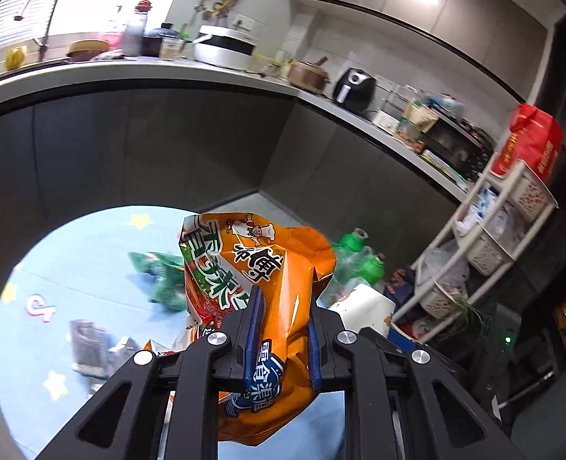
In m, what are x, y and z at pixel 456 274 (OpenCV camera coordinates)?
(0.740, 0.186, 0.830)

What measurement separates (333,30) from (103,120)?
191.0 cm

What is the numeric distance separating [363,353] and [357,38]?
2167 mm

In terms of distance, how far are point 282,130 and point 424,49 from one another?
51.42 inches

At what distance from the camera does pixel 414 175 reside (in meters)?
1.14

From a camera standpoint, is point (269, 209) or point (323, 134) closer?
point (323, 134)

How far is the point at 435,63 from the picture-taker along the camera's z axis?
119.5 cm

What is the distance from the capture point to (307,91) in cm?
139.0

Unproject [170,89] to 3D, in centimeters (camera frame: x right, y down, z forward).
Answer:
(-39.4, -49.4, 68.1)

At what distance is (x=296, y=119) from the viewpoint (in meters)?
1.40

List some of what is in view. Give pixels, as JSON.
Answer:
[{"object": "white shelf rack", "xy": [497, 222]}, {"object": "orange instant-noodle packet", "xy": [272, 285]}, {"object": "round blue-clothed table", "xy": [51, 265]}]

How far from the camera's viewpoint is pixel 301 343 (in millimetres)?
88

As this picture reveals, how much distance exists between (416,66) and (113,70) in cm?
185.0

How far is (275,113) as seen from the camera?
1.29 m

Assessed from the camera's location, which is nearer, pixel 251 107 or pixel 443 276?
pixel 443 276

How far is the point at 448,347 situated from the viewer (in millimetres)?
752

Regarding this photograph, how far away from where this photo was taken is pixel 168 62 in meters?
0.62

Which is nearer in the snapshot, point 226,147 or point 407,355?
point 407,355
